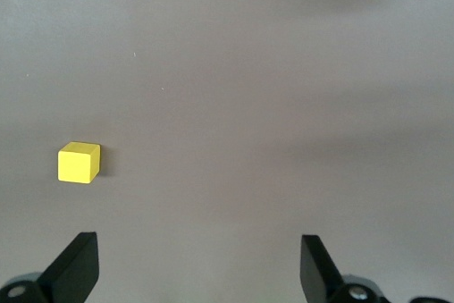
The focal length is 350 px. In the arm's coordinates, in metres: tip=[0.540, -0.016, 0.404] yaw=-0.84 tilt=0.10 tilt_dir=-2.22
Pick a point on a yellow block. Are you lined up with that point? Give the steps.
Yellow block: at (79, 158)
Going straight down, the gripper lands at: (211, 100)
Error right in the picture ≈ -0.203 m
Error up in the picture ≈ -0.078 m
Picture right, in the arm's axes = (cos(yaw), sin(yaw)) = (cos(-0.84), sin(-0.84)) = (0.667, -0.745)
Picture up, in the arm's axes = (-sin(yaw), cos(yaw)) = (0.745, 0.667)
Move = error right × picture right + error up × picture up = -0.203 × (0.667, -0.745) + (-0.078) × (0.745, 0.667) = (-0.194, 0.099) m
Target = tip + move = (0.540, -0.016) + (-0.194, 0.099) = (0.346, 0.083) m
Length of the move = √((-0.194)² + 0.099²) = 0.218 m
Lined up (within 0.02 m)? 0.218 ≥ 0.02, so no
